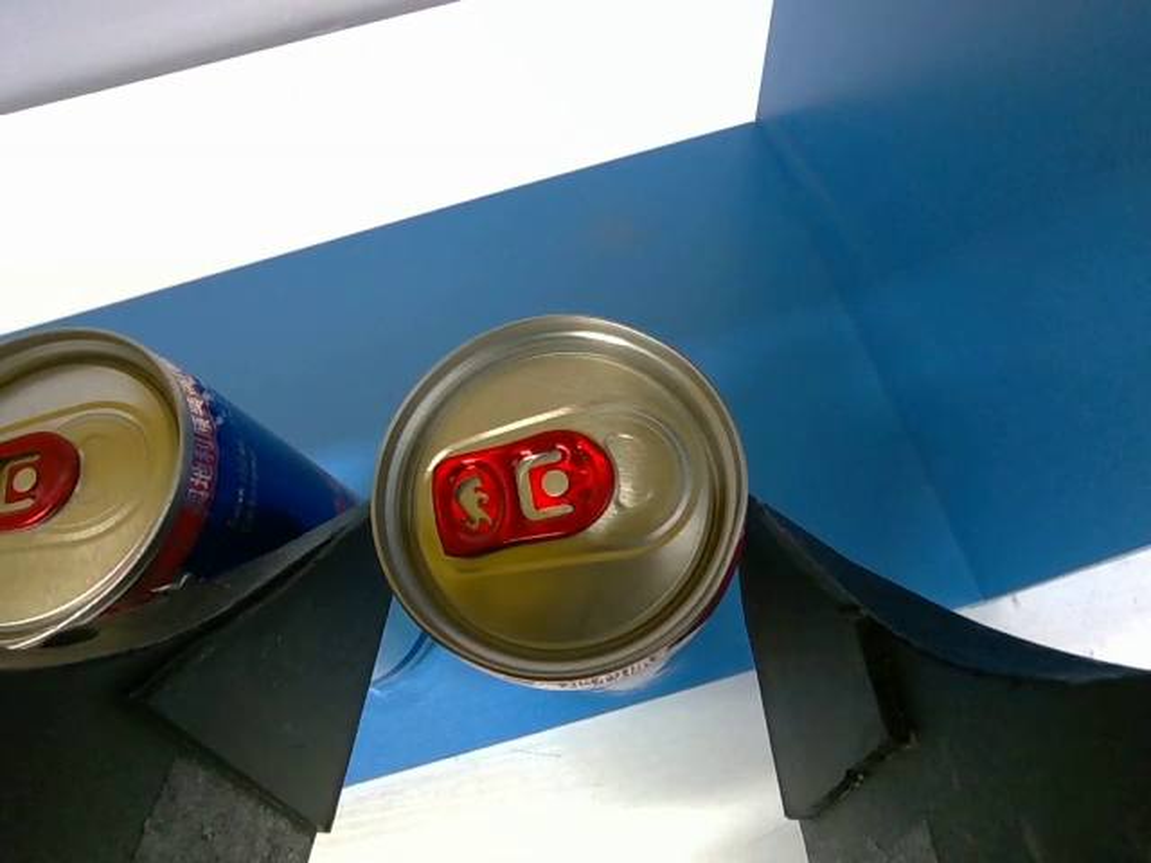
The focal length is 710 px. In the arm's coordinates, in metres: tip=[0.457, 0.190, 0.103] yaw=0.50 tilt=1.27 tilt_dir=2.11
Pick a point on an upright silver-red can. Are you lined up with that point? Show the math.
Upright silver-red can: pixel (556, 493)
Spot straight below the gripper: (565, 515)
Offset right in the picture ≈ 0.005 m
Offset up in the picture ≈ -0.006 m (measured in the arm's xy plane; from this camera angle, the point appears above the landing spot)
Picture right, in the arm's axes = (cos(yaw), sin(yaw)) = (cos(0.50), sin(0.50)) = (0.878, 0.479)
Picture up, in the arm's axes = (-sin(yaw), cos(yaw)) = (-0.479, 0.878)
Move = offset right × picture right + offset up × picture up = 0.005 × (0.878, 0.479) + (-0.006) × (-0.479, 0.878) = (0.007, -0.003) m
Goal = tip + move = (0.457, 0.190) + (0.007, -0.003) = (0.464, 0.187) m
Length of the move = √(0.007² + (-0.003)²) = 0.008 m
Lined up (within 0.02 m)? 0.008 < 0.02, so yes
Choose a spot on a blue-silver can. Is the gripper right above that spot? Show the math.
Blue-silver can: pixel (83, 475)
Spot straight below the gripper: (565, 515)
Offset right in the picture ≈ -0.059 m
Offset up in the picture ≈ -0.009 m (measured in the arm's xy plane; from this camera angle, the point appears above the landing spot)
Picture right, in the arm's axes = (cos(yaw), sin(yaw)) = (cos(0.50), sin(0.50)) = (0.878, 0.479)
Picture up, in the arm's axes = (-sin(yaw), cos(yaw)) = (-0.479, 0.878)
Move = offset right × picture right + offset up × picture up = -0.059 × (0.878, 0.479) + (-0.009) × (-0.479, 0.878) = (-0.047, -0.036) m
Goal = tip + move = (0.457, 0.190) + (-0.047, -0.036) = (0.410, 0.154) m
Length of the move = √((-0.047)² + (-0.036)²) = 0.059 m
Lined up (within 0.02 m)? 0.059 ≥ 0.02, so no
